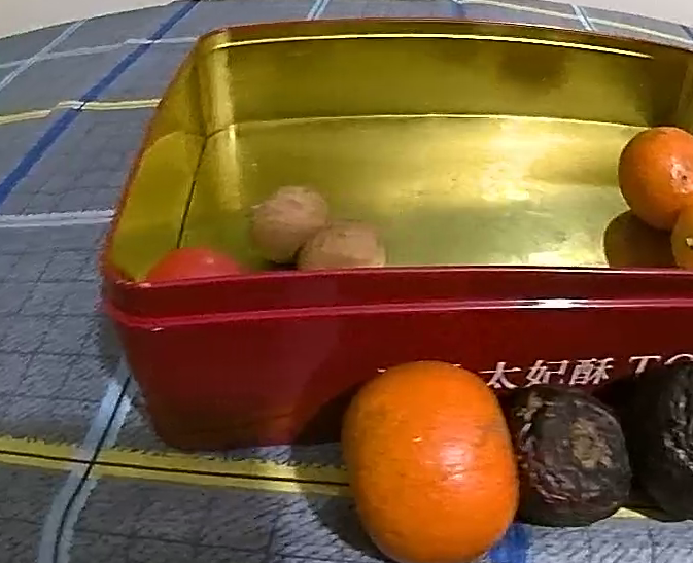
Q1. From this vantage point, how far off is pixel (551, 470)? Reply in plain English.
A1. 0.120 meters, roughly.

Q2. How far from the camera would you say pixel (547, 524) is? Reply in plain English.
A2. Its depth is about 0.127 meters.

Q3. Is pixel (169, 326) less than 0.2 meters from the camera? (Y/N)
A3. Y

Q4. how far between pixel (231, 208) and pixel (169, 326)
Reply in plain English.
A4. About 0.114 meters, straight-line.

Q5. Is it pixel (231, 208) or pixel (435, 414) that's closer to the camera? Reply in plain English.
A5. Pixel (435, 414) is the nearer one.

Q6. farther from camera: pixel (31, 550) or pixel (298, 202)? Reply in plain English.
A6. Pixel (298, 202), by depth.

